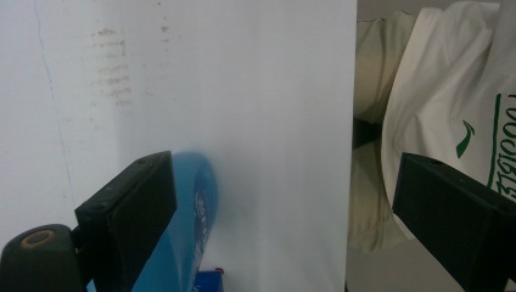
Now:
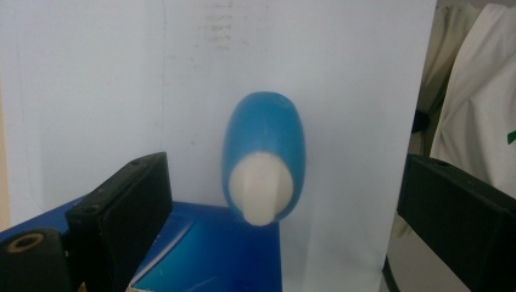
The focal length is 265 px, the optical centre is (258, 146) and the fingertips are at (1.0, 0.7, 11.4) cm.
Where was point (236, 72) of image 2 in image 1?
[145, 128]
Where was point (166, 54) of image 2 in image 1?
[59, 116]
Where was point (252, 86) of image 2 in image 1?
[165, 145]
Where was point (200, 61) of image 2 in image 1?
[101, 120]
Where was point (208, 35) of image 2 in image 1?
[105, 90]
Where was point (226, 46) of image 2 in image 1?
[128, 100]
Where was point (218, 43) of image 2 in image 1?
[118, 98]
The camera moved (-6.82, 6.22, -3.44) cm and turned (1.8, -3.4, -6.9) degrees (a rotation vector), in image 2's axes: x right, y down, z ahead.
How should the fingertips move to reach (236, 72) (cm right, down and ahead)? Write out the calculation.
Same point in image 1: (145, 128)
Lens distortion: small
With the camera's turn undone = (145, 128) rotated by (-1.8, 3.4, 6.9) degrees = (166, 124)
Shift in x = 166 - 236 = -70 px
Pixels from centre = 166 - 258 = -92 px
Depth = (focal length * move right - pixels from centre * move ahead) / shift = (265 * (-6.82) - (-92) * (-3.44)) / (-70) = (-1807.3 - 316.48) / (-70) = -2123.78 / (-70) = 30.3 cm
Right of the camera = (x - centre x) * depth / focal length = (236 - 258) * 30.3 / 265 = -2.5 cm
Down from the camera = (y - centre y) * depth / focal length = (72 - 146) * 30.3 / 265 = -8.5 cm
From the fingertips = (right, down, depth) - fingertips = (-2.5, -8.5, 30.3) - (1.0, 0.7, 11.4) = (-3.5, -9.2, 18.9) cm
Would closing now pinch that exact spot? no
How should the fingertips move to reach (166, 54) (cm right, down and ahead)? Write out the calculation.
Same point in image 1: (59, 116)
Lens distortion: small
With the camera's turn undone = (59, 116) rotated by (-1.8, 3.4, 6.9) degrees = (88, 104)
Shift in x = 88 - 166 = -78 px
Pixels from centre = 88 - 258 = -170 px
Depth = (focal length * move right - pixels from centre * move ahead) / shift = (265 * (-6.82) - (-170) * (-3.44)) / (-78) = (-1807.3 - 584.8) / (-78) = -2392.1 / (-78) = 30.7 cm
Right of the camera: about -10.8 cm
Down from the camera: about -10.8 cm
From the fingertips = (right, down, depth) - fingertips = (-10.8, -10.8, 30.7) - (1.0, 0.7, 11.4) = (-11.8, -11.5, 19.3) cm
Would closing now pinch that exact spot? no
